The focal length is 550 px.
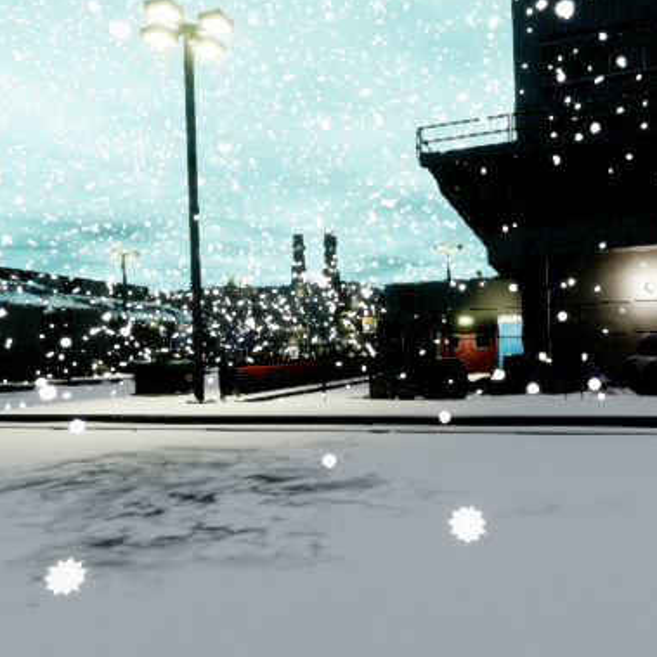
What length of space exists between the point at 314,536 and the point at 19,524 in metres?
2.84

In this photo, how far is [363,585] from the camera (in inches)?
133

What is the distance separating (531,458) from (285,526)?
3743 mm

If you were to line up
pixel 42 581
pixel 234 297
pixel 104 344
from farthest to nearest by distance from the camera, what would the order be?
pixel 234 297 > pixel 104 344 > pixel 42 581

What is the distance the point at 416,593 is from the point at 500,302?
1045 inches

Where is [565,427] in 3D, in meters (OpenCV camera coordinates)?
(4.06, 1.69, 8.92)

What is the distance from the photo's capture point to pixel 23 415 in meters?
14.1

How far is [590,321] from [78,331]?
2893 cm

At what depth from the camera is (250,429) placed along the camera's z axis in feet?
36.3

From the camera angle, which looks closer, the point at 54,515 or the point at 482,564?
the point at 482,564

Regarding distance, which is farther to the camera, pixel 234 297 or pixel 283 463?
pixel 234 297

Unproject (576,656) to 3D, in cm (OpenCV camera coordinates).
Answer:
(116, 154, 240)

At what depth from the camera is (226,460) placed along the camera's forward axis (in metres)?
8.05

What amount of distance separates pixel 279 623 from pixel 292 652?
1.03 feet

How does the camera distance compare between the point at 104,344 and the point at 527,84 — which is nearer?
the point at 527,84

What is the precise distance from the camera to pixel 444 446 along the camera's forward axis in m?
8.17

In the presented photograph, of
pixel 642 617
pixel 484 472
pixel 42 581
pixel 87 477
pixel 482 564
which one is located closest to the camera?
pixel 642 617

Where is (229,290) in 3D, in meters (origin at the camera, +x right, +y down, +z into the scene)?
(-12.30, -4.78, 74.93)

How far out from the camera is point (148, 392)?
18682mm

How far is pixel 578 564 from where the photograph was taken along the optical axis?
3437 millimetres

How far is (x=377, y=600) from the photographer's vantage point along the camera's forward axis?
3.15 meters

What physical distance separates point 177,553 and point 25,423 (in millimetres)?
11171

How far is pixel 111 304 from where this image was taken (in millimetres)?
64886
